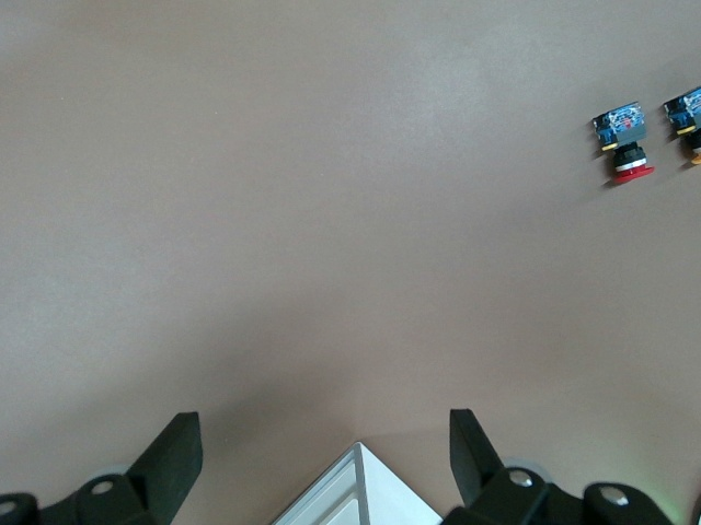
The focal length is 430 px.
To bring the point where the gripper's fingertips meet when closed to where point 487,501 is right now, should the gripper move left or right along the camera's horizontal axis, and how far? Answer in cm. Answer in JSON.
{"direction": "right", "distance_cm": 4.1}

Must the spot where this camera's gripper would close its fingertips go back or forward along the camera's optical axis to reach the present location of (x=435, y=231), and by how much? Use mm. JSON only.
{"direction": "forward", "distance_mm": 308}

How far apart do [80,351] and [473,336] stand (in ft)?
1.476

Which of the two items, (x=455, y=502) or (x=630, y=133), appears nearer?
(x=630, y=133)

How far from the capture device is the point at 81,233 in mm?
459

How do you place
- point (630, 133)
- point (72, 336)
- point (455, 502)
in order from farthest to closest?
point (455, 502), point (72, 336), point (630, 133)

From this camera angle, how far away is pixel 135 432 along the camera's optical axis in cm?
49.2

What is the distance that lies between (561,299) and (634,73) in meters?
0.259

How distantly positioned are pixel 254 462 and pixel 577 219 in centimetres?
47.0

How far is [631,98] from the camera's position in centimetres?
46.1

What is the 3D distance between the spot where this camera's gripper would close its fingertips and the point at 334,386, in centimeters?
33.9

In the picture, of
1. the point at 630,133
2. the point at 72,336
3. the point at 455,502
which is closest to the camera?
the point at 630,133

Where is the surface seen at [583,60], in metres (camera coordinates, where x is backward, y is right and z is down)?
(-0.453, 0.248, -0.220)

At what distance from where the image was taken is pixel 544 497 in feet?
0.323

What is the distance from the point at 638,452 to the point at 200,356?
0.544 metres

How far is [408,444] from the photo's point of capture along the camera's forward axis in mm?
506

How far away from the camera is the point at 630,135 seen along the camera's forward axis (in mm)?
442

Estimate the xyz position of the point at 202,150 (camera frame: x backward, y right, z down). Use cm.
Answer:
(-45.2, -16.2, -12.2)

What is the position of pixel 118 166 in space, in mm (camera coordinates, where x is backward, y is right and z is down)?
(-451, -251, -105)

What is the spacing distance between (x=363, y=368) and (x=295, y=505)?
18.7 cm

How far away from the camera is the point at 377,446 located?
19.87 inches

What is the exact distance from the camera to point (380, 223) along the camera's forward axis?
1.538 feet

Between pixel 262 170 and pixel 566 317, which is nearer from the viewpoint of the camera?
pixel 262 170

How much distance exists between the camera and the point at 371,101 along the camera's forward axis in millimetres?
451

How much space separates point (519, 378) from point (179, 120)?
1.580 feet

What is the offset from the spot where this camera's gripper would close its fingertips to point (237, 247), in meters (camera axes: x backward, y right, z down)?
(-0.303, -0.117, -0.078)

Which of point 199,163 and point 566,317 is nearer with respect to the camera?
point 199,163
